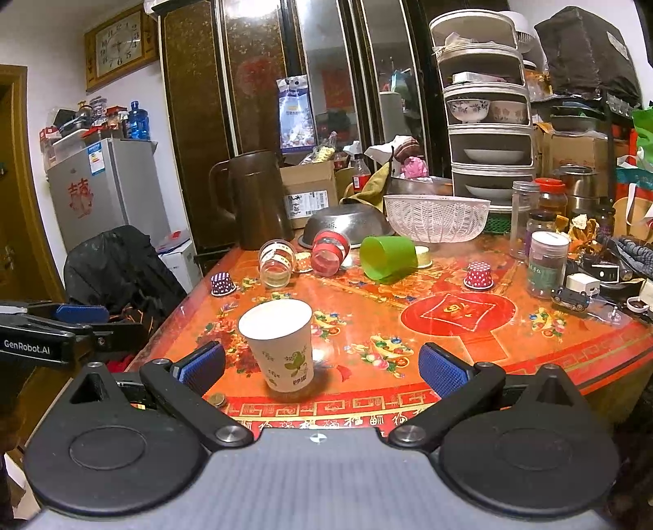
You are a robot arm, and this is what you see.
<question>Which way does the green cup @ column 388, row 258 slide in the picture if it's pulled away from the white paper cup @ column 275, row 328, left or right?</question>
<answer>right</answer>
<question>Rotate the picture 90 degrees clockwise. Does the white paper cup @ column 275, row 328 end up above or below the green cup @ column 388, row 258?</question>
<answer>above</answer>
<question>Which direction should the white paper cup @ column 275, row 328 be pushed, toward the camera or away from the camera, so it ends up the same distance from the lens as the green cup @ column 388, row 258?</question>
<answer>away from the camera</answer>
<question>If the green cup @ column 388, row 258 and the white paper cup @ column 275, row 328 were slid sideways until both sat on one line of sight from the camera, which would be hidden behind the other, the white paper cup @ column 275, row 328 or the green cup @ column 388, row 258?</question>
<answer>the green cup</answer>
